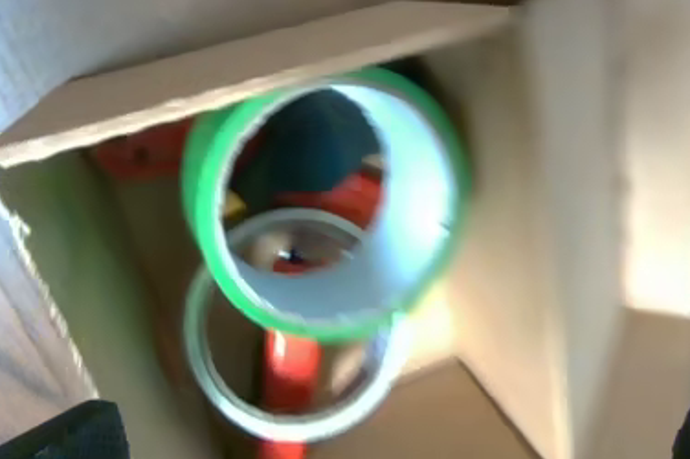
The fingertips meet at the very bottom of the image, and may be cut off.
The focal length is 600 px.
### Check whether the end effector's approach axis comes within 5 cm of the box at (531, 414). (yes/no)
No.

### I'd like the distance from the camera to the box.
26 cm.

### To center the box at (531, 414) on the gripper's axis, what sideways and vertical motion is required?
Right: 6 cm, then down: 11 cm.

